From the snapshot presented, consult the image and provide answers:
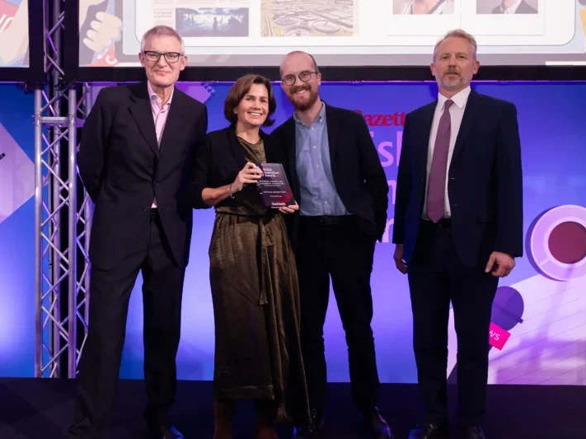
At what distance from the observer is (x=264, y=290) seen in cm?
273

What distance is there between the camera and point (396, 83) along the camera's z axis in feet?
14.8

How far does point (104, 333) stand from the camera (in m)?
2.78

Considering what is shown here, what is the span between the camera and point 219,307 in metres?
2.74

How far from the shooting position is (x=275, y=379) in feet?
8.98

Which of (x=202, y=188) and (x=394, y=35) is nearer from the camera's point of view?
(x=202, y=188)

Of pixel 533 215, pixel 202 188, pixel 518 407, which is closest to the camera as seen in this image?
pixel 202 188

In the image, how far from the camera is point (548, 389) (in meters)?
3.85

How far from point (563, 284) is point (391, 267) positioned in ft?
4.36

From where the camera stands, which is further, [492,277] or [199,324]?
[199,324]

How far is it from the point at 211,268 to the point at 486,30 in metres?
2.61

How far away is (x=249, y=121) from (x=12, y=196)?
9.17 ft

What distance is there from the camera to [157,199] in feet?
9.31

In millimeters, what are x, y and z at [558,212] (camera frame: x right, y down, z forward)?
(2060, -58, 4531)

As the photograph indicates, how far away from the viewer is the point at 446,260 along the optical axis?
2887mm

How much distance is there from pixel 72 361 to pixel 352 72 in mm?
2906

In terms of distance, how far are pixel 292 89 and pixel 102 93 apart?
0.94 m

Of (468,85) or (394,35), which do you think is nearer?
(468,85)

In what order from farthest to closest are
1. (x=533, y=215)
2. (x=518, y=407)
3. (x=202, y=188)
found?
(x=533, y=215), (x=518, y=407), (x=202, y=188)

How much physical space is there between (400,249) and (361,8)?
1823mm

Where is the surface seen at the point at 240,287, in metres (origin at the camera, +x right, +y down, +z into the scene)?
(-0.25, 0.32, 2.72)

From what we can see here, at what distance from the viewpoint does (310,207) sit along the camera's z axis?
3.00m

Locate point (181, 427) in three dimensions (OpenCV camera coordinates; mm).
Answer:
(-609, 1137, 3189)
